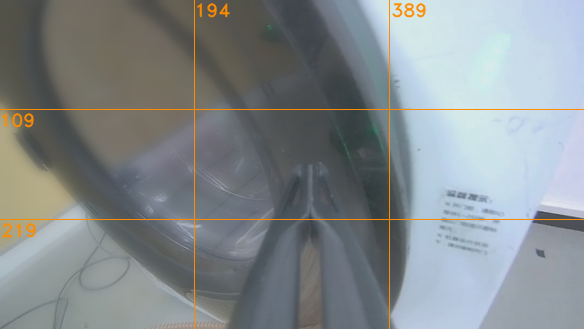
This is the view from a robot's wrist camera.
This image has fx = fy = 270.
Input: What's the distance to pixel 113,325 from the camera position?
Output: About 25.1 inches
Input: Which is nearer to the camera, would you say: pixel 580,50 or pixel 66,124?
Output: Pixel 580,50
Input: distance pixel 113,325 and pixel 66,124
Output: About 22.1 inches
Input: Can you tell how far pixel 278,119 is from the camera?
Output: About 4.9 inches
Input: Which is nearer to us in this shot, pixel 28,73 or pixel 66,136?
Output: Pixel 28,73
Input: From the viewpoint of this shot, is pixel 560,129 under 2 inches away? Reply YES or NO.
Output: NO
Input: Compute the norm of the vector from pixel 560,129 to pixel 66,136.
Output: About 17.7 inches
